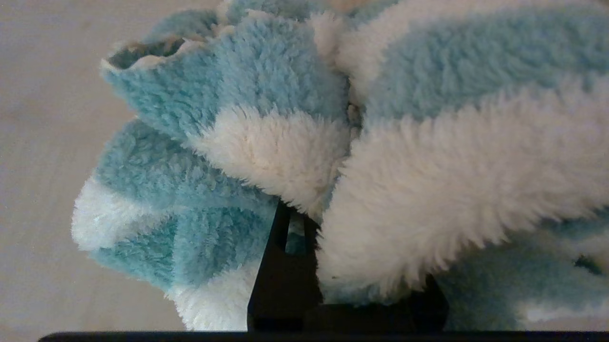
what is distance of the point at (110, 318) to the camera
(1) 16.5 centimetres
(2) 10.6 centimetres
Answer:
1
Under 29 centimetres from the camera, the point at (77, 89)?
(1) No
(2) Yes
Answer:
2
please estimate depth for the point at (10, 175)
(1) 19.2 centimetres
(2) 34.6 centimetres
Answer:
1
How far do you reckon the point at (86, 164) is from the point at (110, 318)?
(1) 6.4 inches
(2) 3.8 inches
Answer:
2
